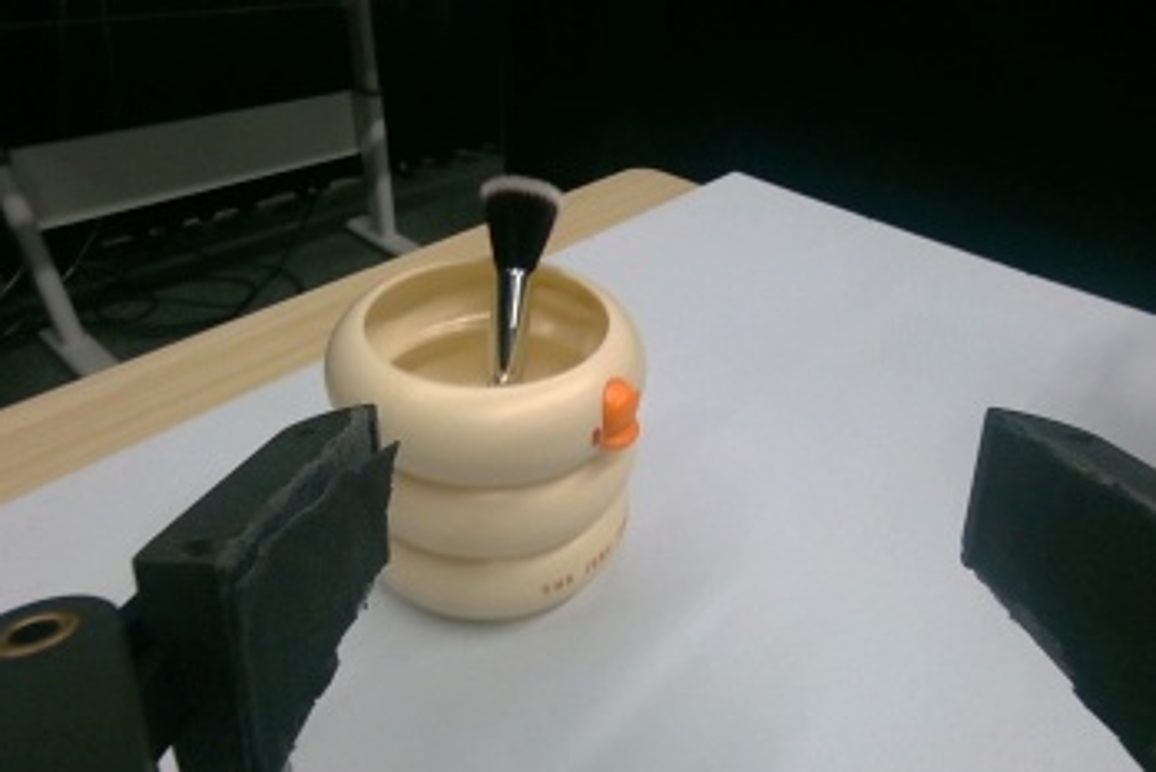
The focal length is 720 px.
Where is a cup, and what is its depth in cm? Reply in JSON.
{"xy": [518, 455], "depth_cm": 20.8}
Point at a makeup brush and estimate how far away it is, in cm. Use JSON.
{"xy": [521, 200], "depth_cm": 24.4}
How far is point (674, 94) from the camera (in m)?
1.214
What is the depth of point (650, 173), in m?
0.667
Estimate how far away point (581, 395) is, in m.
0.211
